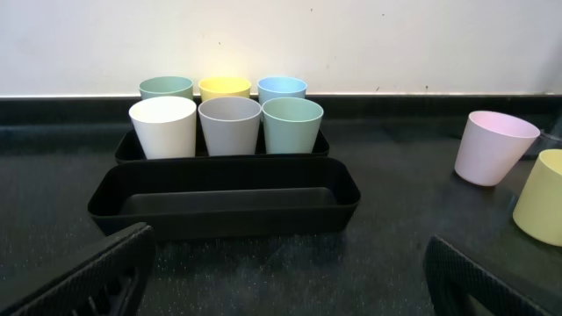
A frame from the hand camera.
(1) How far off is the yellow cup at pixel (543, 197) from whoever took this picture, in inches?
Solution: approximately 11.5 in
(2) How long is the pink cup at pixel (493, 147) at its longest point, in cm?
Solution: approximately 10.0 cm
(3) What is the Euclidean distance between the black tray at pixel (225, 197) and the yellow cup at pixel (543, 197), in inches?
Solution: approximately 13.5 in
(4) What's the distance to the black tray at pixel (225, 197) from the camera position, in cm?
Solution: approximately 34.5 cm
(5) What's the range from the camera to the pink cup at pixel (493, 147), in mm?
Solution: approximately 354 mm
